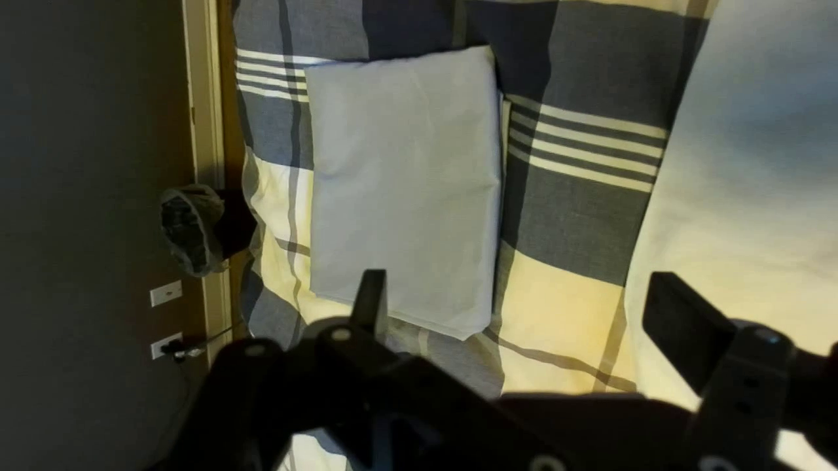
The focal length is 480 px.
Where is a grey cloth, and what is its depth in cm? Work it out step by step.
Location: (406, 128)
Endpoints: (401, 59), (408, 321)
Span in the image = sqrt((408 - 401)^2 + (321 - 59)^2) = 262 px
True span ≈ 20.1 cm
Depth = focal length * true span / span in the image = 480 * 20.1 / 262 = 36.8 cm
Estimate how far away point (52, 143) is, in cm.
129.7
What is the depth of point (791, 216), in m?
0.21
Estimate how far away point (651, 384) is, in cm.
28.4
